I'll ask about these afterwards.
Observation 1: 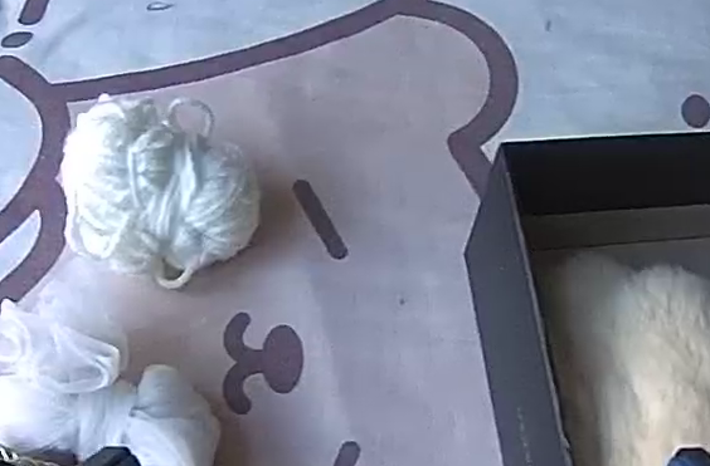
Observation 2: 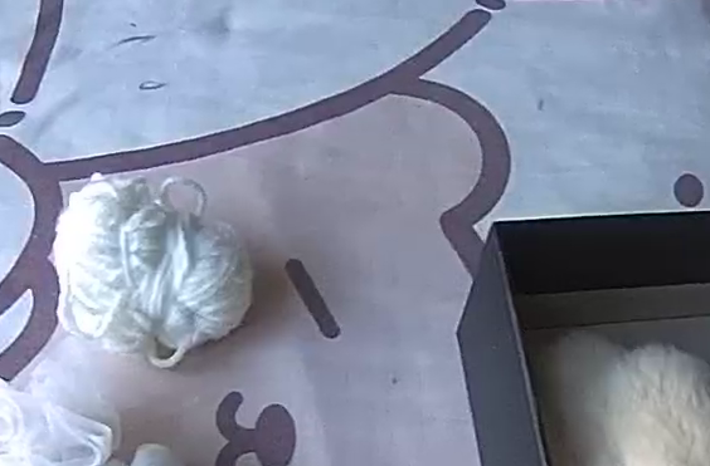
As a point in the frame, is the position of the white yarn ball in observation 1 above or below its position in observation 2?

Above

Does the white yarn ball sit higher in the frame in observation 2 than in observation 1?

No

